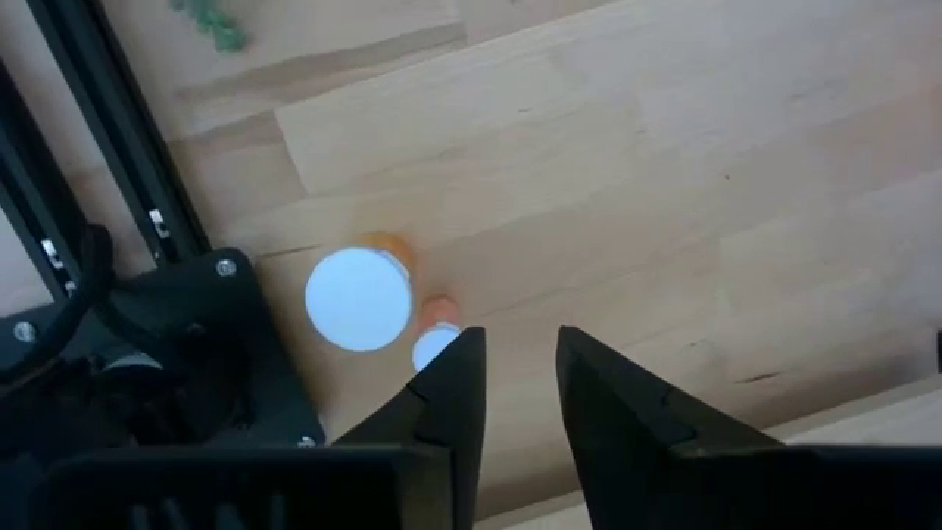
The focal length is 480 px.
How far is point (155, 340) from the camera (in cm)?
22.8
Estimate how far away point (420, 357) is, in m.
0.22
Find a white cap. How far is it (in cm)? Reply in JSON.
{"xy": [358, 293], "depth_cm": 20.3}
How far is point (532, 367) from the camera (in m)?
0.29
